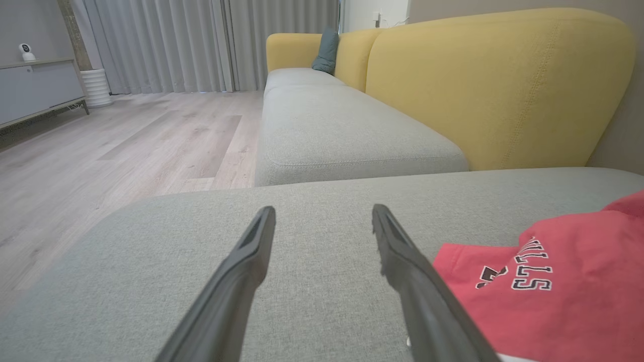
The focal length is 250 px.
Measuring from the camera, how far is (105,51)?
9.546 ft

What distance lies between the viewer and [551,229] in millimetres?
212

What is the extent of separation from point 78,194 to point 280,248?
1.31 metres

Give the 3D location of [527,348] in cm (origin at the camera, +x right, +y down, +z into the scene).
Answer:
(13.8, 10.6, 15.7)

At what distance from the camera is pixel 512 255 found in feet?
0.74

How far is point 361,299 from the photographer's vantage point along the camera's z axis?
0.704ft

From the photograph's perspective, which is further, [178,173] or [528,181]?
[178,173]

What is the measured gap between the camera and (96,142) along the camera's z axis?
1.62 meters

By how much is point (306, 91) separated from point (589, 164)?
42.74 inches

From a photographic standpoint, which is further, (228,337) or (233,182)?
(233,182)

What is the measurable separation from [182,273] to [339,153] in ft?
1.42

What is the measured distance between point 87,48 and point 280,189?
3.83m

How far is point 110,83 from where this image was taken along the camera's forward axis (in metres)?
3.08

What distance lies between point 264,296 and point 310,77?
1885mm

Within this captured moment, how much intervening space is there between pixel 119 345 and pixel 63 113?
10.874ft

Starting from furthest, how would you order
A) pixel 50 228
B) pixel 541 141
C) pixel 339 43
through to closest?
pixel 339 43, pixel 50 228, pixel 541 141

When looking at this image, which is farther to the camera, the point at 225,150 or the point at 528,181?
the point at 225,150

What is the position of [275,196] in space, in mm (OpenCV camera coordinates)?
(-71, 7, 380)

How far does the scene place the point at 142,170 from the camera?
125.9 cm

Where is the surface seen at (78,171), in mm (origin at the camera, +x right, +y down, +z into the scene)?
(-1275, -105, 1235)

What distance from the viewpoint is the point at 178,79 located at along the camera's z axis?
10.492 feet

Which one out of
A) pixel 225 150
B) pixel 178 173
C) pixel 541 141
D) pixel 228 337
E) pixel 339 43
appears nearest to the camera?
pixel 228 337

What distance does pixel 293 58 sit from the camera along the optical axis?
8.132 feet
